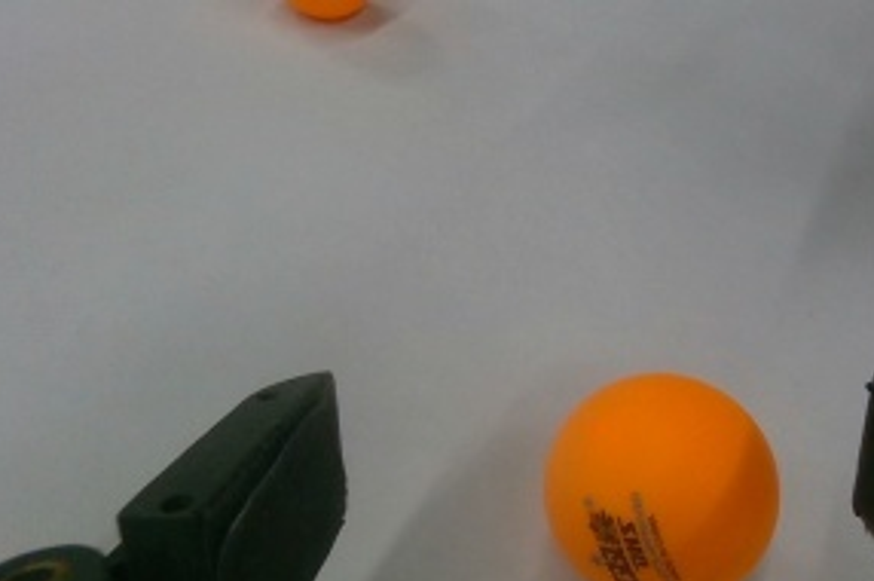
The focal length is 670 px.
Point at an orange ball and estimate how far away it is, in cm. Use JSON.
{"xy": [664, 493], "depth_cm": 10.0}
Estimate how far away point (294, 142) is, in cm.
19.9
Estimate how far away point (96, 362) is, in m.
0.145
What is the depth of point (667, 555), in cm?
10.0
